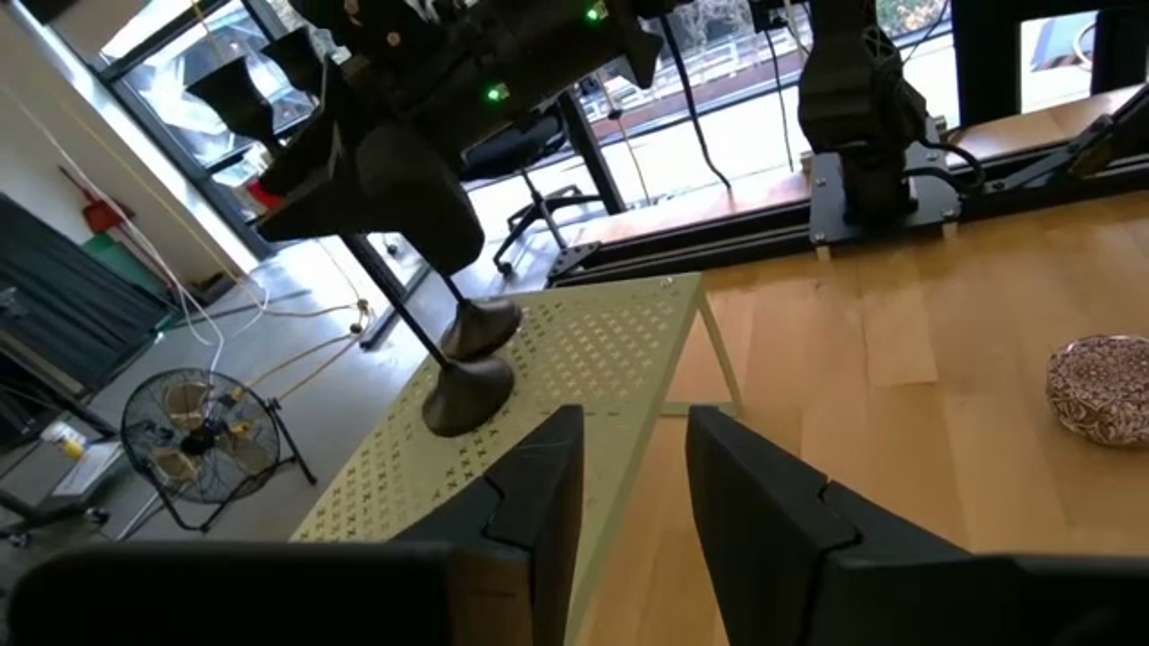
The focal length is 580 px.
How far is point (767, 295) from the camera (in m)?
0.561
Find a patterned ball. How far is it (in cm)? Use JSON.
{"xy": [1099, 368], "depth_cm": 32.7}
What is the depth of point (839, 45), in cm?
46.8
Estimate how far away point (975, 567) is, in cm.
3.8
